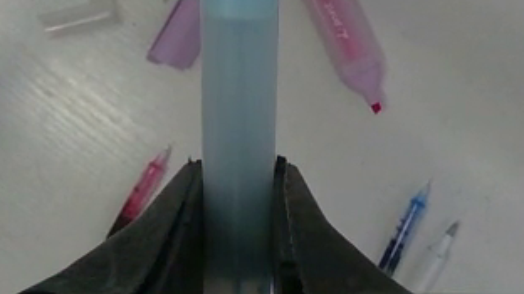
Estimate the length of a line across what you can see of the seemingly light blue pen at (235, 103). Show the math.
True span ≈ 1.4 cm
Opposite edges: (202, 103), (274, 103)
Span in the image = 274 - 202 = 72 px
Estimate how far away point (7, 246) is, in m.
0.390
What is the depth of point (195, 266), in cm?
12.0
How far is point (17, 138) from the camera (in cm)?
38.3
